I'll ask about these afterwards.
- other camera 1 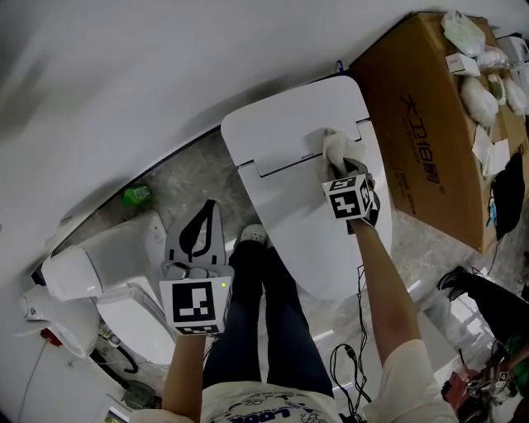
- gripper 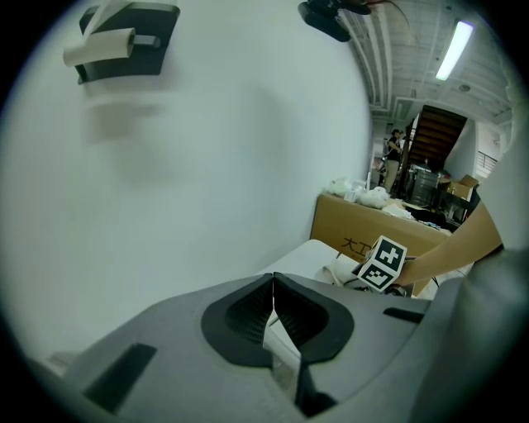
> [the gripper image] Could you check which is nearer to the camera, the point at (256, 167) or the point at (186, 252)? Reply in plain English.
Measured from the camera, the closer of the point at (256, 167) and the point at (186, 252) is the point at (186, 252).
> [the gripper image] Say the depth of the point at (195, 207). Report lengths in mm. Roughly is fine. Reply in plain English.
The picture puts the point at (195, 207) at a depth of 267 millimetres.
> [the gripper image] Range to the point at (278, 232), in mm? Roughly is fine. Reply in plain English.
The scene depth at the point at (278, 232) is 545 millimetres.
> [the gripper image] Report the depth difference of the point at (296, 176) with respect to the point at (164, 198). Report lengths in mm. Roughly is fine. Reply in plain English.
Along the optical axis, the point at (296, 176) is offset behind the point at (164, 198) by 301 millimetres.
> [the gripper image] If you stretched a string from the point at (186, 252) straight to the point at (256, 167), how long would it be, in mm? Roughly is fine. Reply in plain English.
From the point at (186, 252) to the point at (256, 167) it is 301 millimetres.
